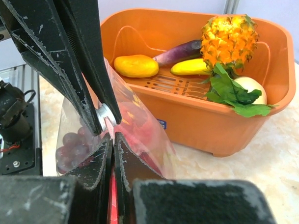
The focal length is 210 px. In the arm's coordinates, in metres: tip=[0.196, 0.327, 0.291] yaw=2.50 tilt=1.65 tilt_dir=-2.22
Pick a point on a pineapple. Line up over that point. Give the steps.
Pineapple: at (228, 36)
Where the gripper would land: (114, 137)
Error right in the picture: about 0.191 m
Error up in the picture: about 0.259 m
Picture right, in the arm's axes = (cos(yaw), sin(yaw)) = (cos(2.50), sin(2.50)) = (-0.801, 0.598)
Picture up, in the arm's axes = (-sin(yaw), cos(yaw)) = (-0.598, -0.801)
Move = error right * picture right + error up * picture up = 0.191 * (-0.801, 0.598) + 0.259 * (-0.598, -0.801) = (-0.308, -0.093) m
Target = tip + move = (0.196, 0.327) + (-0.308, -0.093) = (-0.112, 0.234) m
Distance to move = sqrt((-0.308)^2 + (-0.093)^2) = 0.322 m
Already lined up (within 0.02 m)? 0.322 >= 0.02, so no
